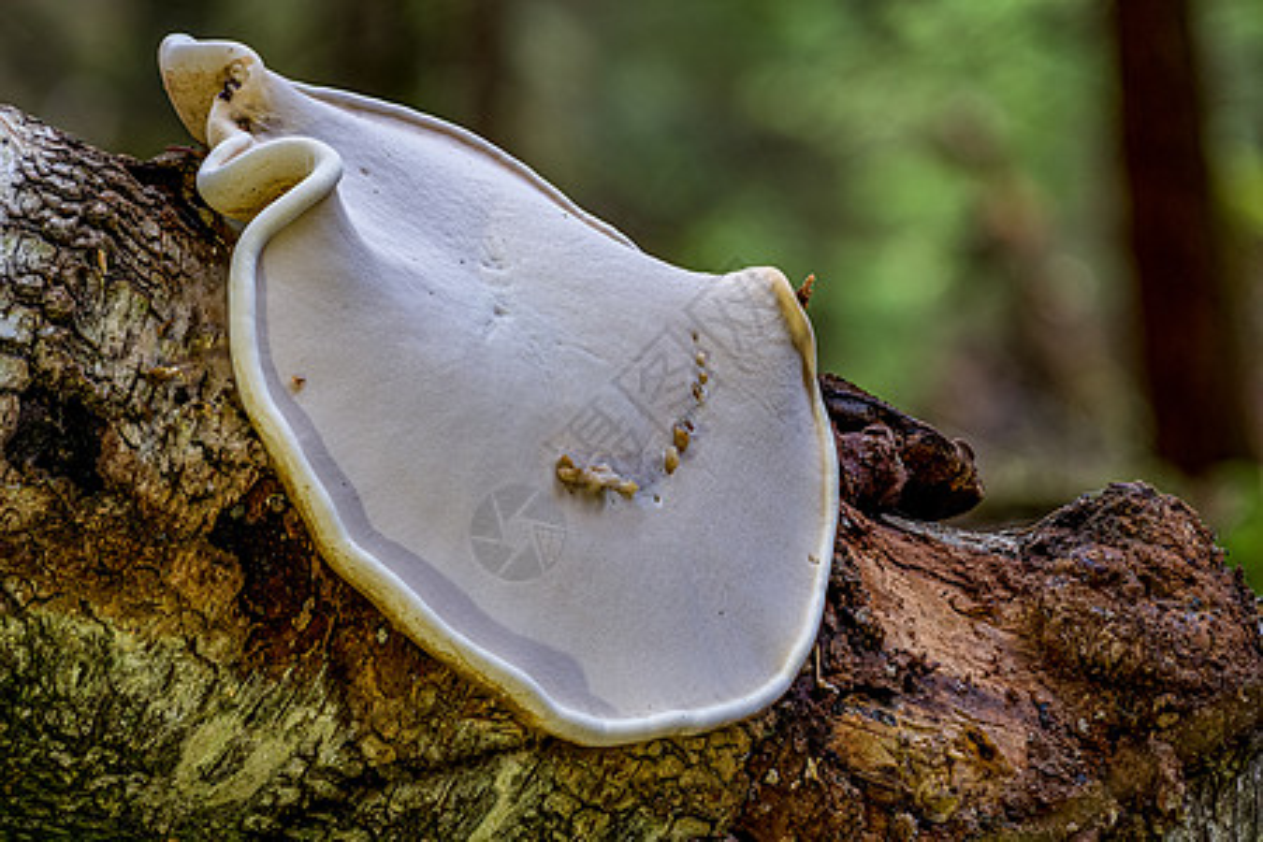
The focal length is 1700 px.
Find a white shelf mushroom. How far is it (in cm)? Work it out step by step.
Pixel: (520, 408)
Edges: (161, 54), (790, 677)
Size in the image = sqrt((790 - 161)^2 + (677 - 54)^2) = 885 px
Actual size ≈ 16.0 cm
Depth = focal length * actual size / size in the image = 1700 * 16.0 / 885 = 30.7 cm
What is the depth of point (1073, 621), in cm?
35.0
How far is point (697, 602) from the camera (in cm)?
31.0
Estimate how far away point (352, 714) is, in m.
0.301
